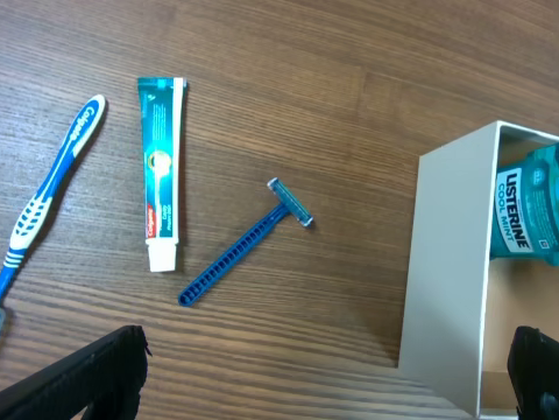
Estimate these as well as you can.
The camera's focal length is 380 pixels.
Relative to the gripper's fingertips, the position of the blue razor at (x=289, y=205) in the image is higher.
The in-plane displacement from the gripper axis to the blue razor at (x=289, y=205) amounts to 3.1cm to the left and 5.2cm down.
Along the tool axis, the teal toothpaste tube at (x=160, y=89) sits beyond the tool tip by 21.7cm.
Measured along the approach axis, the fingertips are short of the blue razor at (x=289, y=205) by 19.1cm.
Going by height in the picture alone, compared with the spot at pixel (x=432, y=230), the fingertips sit lower.
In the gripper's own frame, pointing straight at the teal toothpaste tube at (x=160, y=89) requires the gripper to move up.
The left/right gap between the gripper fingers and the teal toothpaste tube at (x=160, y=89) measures 12.5cm to the left.
